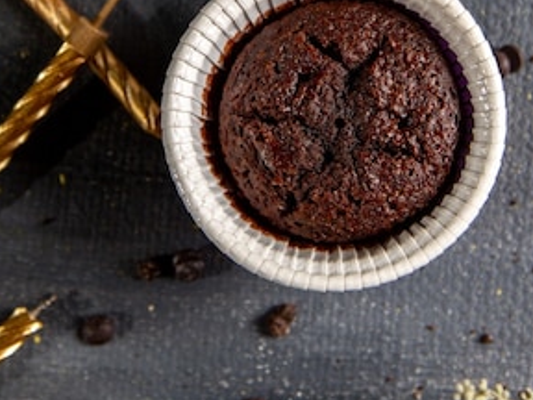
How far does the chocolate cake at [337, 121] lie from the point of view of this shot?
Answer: 34.5 centimetres.
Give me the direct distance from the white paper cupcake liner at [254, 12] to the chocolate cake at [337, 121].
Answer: 3.0 centimetres.
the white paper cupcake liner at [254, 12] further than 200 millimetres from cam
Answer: Yes.
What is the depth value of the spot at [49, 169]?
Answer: 38.2 centimetres.
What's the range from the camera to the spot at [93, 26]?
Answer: 37.2 centimetres.
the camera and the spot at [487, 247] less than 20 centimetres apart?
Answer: No.
